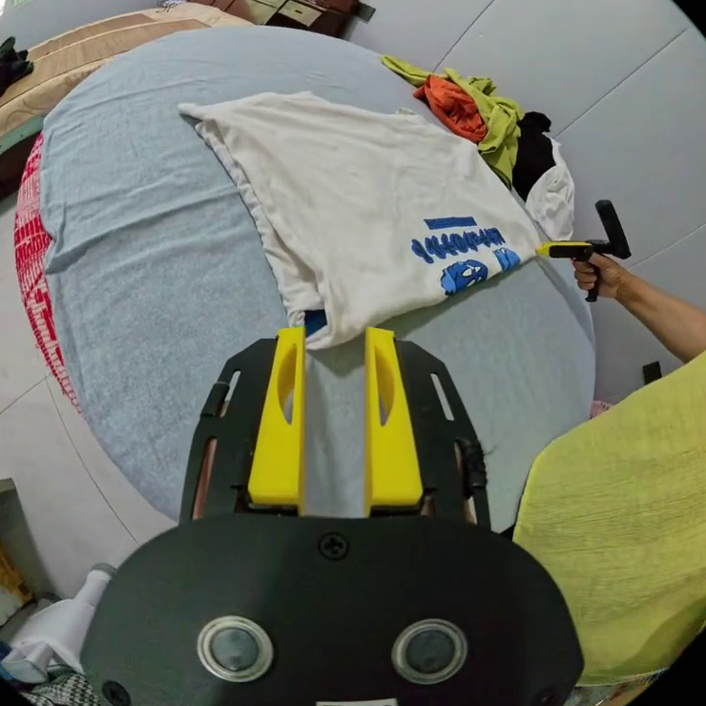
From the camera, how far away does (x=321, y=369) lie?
9.20 inches

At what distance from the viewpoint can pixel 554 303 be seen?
514 mm

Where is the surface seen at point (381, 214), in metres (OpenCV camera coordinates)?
(0.037, -0.172, 0.307)

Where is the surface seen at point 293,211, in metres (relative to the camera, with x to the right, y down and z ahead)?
(-0.059, -0.143, 0.244)

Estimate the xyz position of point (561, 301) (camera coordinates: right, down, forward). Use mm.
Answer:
(522, -119, 548)

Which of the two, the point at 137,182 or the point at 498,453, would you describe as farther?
the point at 498,453

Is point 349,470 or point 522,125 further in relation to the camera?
point 522,125

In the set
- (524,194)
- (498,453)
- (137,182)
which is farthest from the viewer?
(524,194)

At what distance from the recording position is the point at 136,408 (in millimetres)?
159

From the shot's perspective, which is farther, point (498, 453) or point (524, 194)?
point (524, 194)

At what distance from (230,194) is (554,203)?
0.921 meters

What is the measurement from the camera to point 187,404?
17.8 centimetres

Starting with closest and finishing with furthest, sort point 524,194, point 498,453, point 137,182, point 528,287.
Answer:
point 137,182
point 498,453
point 528,287
point 524,194

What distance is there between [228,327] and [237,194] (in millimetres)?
155

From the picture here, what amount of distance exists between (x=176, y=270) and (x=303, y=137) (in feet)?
0.890

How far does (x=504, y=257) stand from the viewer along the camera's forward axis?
1.336ft

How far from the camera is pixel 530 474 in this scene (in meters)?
0.329

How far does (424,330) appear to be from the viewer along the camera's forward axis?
0.964ft

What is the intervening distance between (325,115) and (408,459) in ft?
1.615

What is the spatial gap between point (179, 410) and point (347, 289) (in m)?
0.180

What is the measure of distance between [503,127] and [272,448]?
0.948 metres

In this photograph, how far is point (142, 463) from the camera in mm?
151

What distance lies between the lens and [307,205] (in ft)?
0.848
